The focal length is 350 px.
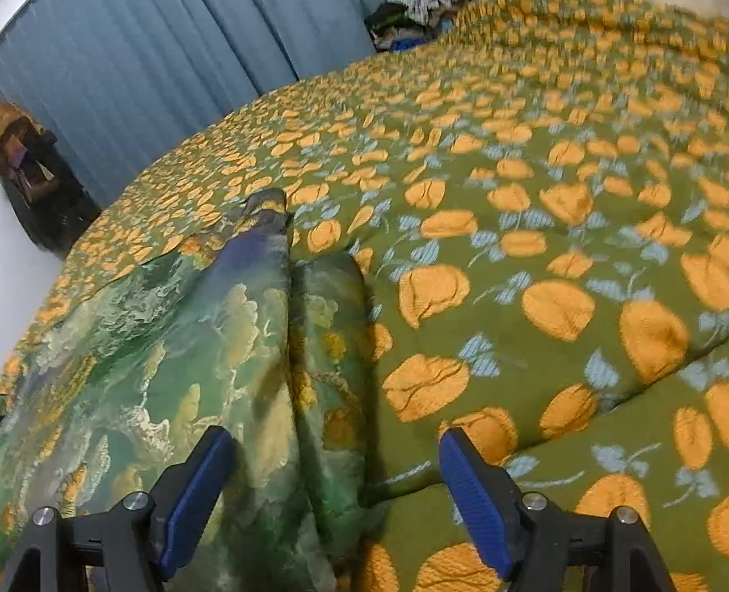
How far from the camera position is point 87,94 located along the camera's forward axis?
152.5 centimetres

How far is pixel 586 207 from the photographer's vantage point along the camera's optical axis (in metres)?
0.21

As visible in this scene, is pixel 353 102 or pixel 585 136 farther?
pixel 353 102

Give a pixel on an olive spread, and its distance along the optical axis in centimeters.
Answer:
[568, 261], 17.5 centimeters

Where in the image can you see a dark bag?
(34,182)

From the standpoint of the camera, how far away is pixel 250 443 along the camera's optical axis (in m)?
0.10

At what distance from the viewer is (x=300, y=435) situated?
0.383 feet

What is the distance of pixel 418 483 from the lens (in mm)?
125

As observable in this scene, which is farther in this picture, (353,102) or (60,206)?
(60,206)

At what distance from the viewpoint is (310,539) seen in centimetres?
9.1

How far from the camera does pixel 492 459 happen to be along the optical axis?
0.392ft

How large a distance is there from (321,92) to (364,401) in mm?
1107

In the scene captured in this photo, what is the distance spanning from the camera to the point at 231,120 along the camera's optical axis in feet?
4.12

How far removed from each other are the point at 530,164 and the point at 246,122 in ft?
3.59

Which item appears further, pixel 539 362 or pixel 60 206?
pixel 60 206

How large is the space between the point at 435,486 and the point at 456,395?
3.9 centimetres

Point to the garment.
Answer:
(182, 375)

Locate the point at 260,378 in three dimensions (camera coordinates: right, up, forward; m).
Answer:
(-0.037, -0.029, 0.119)

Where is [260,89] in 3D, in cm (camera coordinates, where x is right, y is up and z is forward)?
(-63.0, 136.4, 190.8)

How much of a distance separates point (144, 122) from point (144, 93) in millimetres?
213
